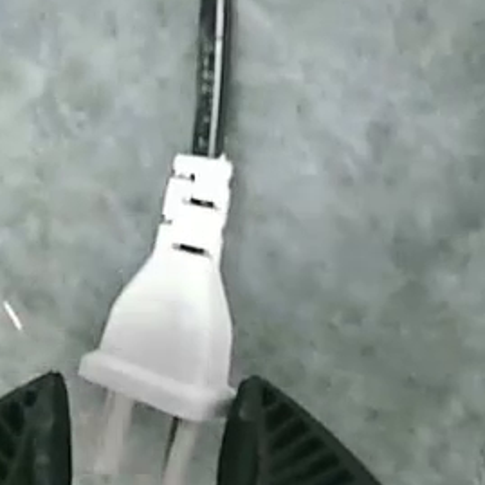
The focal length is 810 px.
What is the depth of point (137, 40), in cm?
12.2
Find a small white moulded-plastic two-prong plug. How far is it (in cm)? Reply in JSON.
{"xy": [161, 357], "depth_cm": 12.8}
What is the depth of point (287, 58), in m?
0.12
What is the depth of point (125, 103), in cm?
12.5
